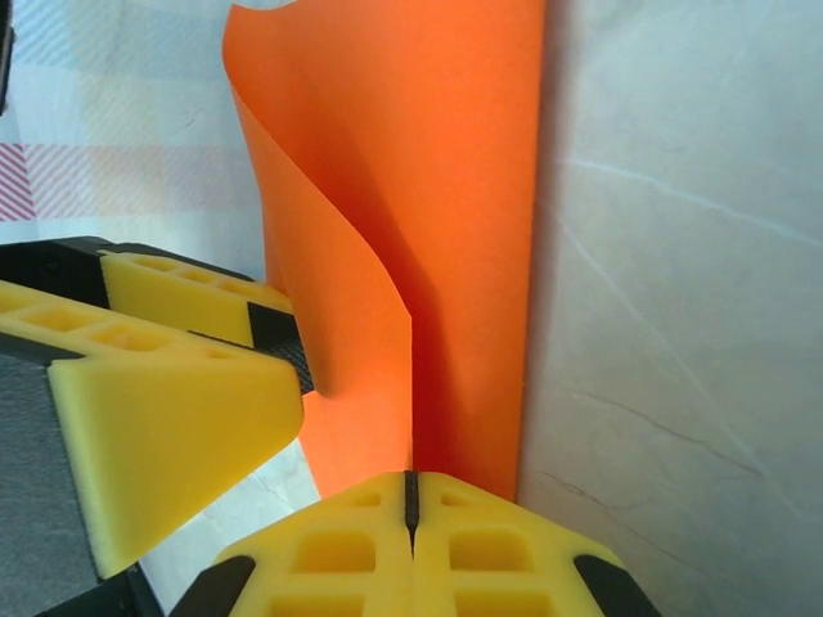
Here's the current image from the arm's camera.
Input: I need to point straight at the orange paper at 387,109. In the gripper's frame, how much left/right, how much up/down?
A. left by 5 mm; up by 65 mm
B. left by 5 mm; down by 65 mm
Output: A
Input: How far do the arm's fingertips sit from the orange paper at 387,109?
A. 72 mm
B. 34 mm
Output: A
